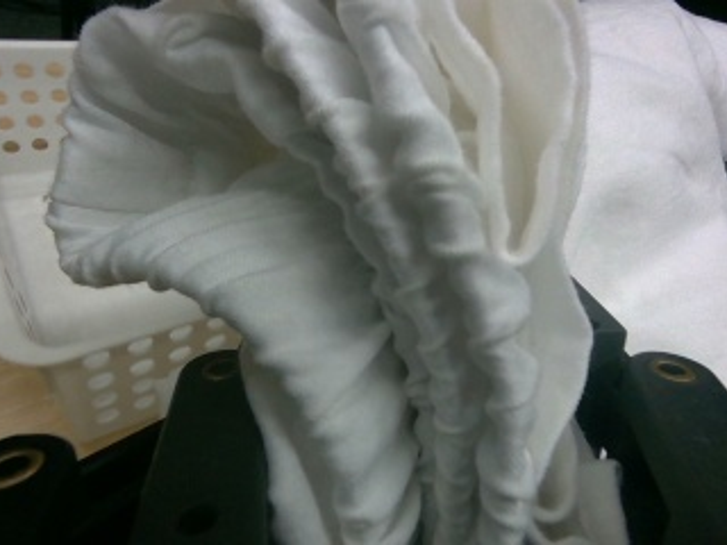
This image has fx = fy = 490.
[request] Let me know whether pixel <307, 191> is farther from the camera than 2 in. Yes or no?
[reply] yes
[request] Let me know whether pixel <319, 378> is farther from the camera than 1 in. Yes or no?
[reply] yes
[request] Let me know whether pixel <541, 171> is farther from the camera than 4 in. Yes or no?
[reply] no
